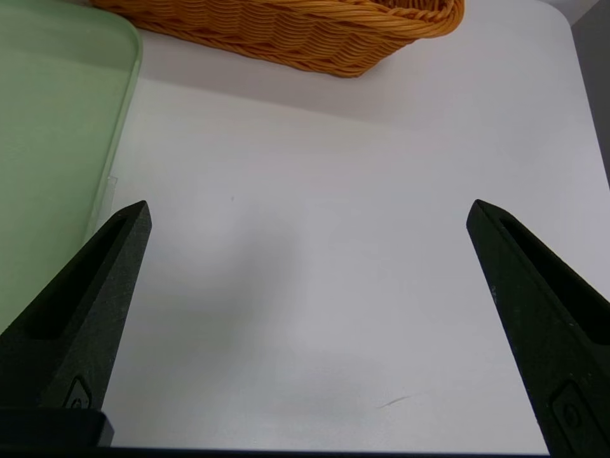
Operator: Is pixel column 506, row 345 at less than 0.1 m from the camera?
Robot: no
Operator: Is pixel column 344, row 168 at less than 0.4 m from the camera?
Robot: yes
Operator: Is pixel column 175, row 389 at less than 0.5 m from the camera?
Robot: yes
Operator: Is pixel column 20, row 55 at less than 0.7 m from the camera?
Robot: yes
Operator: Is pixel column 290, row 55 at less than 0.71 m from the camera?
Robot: yes
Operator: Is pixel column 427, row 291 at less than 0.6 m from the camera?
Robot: yes
